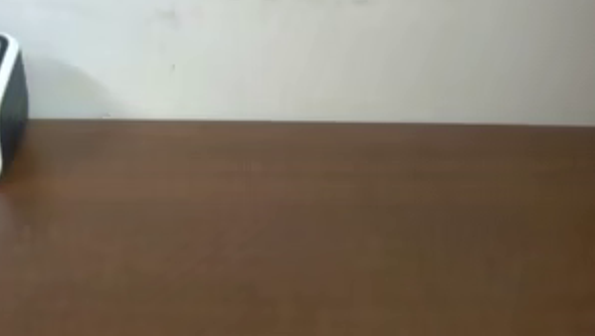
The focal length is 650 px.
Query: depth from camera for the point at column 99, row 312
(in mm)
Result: 371 mm
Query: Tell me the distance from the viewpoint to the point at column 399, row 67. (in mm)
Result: 618 mm
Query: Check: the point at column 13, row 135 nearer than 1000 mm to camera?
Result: Yes
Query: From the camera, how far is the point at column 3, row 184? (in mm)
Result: 506 mm
